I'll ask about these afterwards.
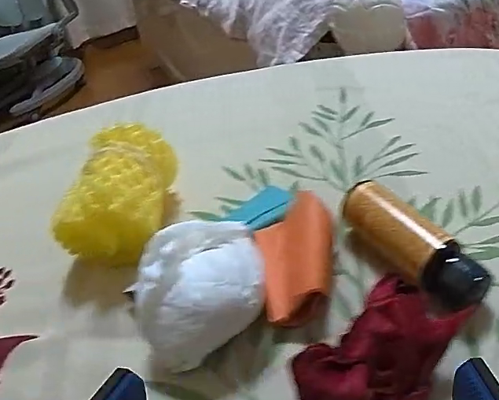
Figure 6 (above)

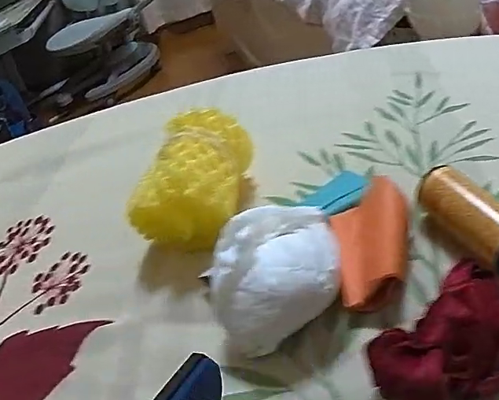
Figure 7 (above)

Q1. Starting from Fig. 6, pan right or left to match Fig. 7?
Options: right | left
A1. left

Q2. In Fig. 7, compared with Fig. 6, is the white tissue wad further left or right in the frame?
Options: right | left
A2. right

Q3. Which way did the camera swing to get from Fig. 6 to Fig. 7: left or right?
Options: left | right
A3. left

